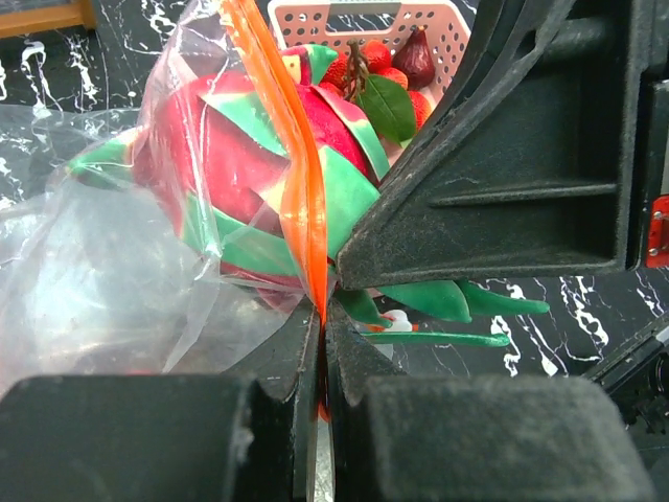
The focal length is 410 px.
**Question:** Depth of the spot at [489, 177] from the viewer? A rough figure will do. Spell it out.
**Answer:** Twelve centimetres.

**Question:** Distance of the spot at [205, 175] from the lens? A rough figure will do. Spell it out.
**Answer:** Fourteen centimetres.

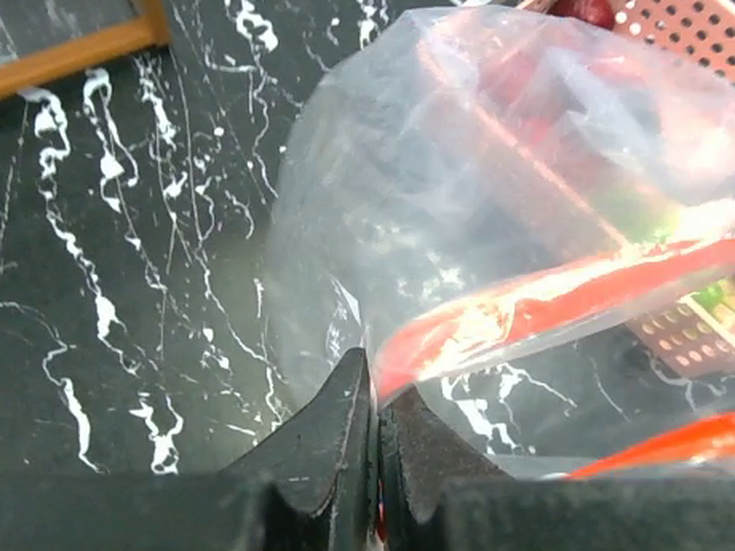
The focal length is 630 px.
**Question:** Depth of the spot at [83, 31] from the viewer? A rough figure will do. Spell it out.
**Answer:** Forty-eight centimetres.

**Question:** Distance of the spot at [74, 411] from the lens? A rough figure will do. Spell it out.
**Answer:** Thirty-nine centimetres.

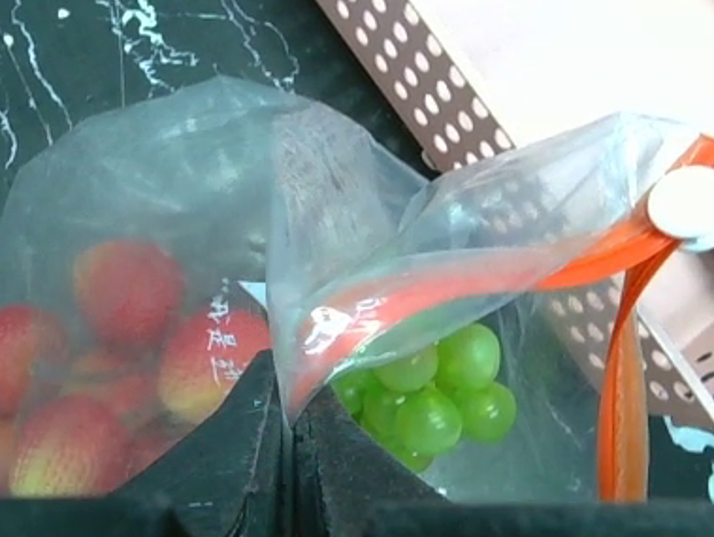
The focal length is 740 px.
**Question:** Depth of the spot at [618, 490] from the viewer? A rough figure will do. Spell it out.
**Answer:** Nineteen centimetres.

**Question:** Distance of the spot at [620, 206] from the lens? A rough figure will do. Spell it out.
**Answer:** Fifteen centimetres.

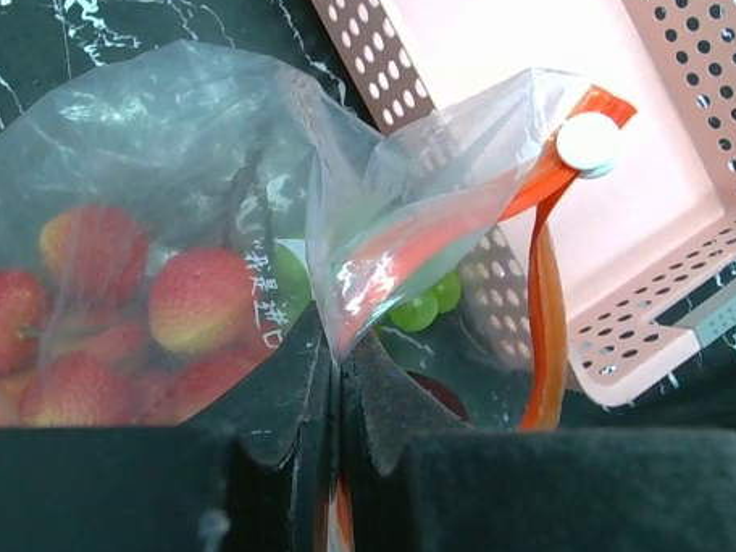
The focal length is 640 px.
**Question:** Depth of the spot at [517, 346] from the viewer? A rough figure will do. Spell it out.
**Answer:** Thirty-two centimetres.

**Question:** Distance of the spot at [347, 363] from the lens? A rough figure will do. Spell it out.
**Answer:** Eleven centimetres.

